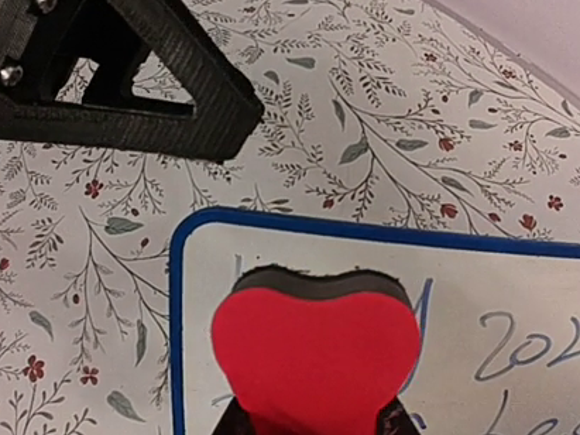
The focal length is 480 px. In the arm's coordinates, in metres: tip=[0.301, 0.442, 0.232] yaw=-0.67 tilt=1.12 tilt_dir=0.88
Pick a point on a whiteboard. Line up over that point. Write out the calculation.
Whiteboard: at (577, 367)
Where the gripper would land: (314, 413)
Offset right in the picture ≈ 0.123 m
Offset up in the picture ≈ 0.023 m
Picture right, in the arm's axes = (cos(yaw), sin(yaw)) = (cos(-0.67), sin(-0.67)) = (0.784, -0.621)
Picture up, in the arm's axes = (-sin(yaw), cos(yaw)) = (0.621, 0.784)
Move = offset right · picture right + offset up · picture up = 0.123 · (0.784, -0.621) + 0.023 · (0.621, 0.784) = (0.111, -0.058) m
New position = tip + move = (0.301, 0.442) + (0.111, -0.058) = (0.412, 0.384) m
Length of the move = √(0.111² + (-0.058)²) = 0.125 m
Already lined up (within 0.02 m)? 0.125 ≥ 0.02, so no
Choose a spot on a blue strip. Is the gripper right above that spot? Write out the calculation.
Blue strip: at (219, 215)
Where the gripper would land: (314, 413)
Offset right in the picture ≈ -0.033 m
Offset up in the picture ≈ 0.082 m
Picture right, in the arm's axes = (cos(yaw), sin(yaw)) = (cos(-0.67), sin(-0.67)) = (0.784, -0.621)
Picture up, in the arm's axes = (-sin(yaw), cos(yaw)) = (0.621, 0.784)
Move = offset right · picture right + offset up · picture up = -0.033 · (0.784, -0.621) + 0.082 · (0.621, 0.784) = (0.025, 0.085) m
New position = tip + move = (0.301, 0.442) + (0.025, 0.085) = (0.326, 0.527) m
Length of the move = √(0.025² + 0.085²) = 0.089 m
Lined up (within 0.02 m)? 0.089 ≥ 0.02, so no
